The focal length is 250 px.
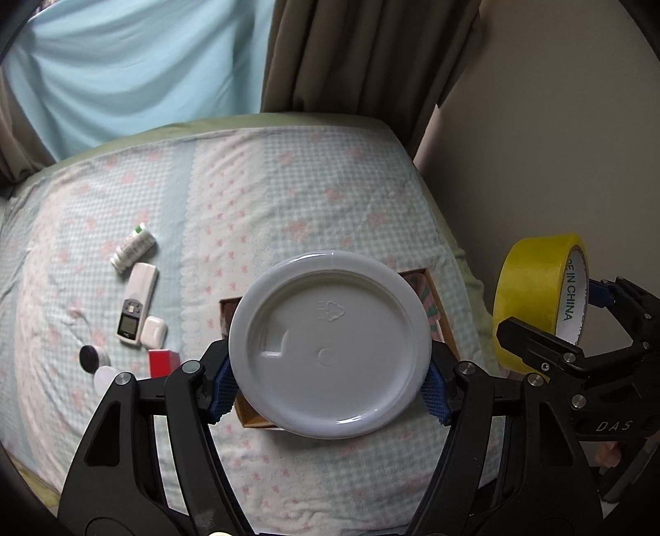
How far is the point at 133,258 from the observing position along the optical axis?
38.6 centimetres

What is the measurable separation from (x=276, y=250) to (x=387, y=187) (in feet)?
1.03

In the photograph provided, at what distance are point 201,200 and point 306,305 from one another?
51.2cm

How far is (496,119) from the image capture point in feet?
1.68

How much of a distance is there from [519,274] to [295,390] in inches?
4.88

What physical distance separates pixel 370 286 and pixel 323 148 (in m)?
0.61

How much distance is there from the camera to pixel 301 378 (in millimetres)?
75

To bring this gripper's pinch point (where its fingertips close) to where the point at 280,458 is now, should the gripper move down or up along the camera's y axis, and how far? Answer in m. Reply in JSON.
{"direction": "down", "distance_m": 0.290}

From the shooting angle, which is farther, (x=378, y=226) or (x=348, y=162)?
(x=348, y=162)

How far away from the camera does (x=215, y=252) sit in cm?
44.8

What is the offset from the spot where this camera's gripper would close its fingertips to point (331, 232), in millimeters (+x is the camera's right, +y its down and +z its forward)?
(2, -75, 377)

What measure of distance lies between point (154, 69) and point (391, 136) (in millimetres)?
865

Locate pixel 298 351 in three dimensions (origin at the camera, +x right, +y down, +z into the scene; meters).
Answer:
(-0.010, 0.032, 0.077)

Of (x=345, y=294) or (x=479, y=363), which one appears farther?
(x=479, y=363)

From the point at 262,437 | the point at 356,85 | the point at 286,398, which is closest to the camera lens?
the point at 286,398

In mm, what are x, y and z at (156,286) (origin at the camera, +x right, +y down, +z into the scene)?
(-328, 65, 396)

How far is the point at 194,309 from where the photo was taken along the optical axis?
39.4 cm

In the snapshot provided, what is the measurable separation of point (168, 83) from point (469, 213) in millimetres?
1128

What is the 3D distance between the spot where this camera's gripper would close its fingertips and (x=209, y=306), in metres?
0.35

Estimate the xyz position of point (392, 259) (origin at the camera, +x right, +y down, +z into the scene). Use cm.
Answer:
(12.5, 1.5, 49.8)

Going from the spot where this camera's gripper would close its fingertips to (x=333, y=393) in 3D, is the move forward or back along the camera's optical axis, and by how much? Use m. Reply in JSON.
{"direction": "back", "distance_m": 0.056}

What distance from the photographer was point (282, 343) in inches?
3.06

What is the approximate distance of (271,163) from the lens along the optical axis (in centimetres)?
57.3

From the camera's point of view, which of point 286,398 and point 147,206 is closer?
point 286,398

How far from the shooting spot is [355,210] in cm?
54.5

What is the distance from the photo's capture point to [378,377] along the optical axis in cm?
7.6

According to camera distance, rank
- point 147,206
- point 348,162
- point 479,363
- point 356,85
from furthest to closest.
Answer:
point 356,85
point 348,162
point 147,206
point 479,363
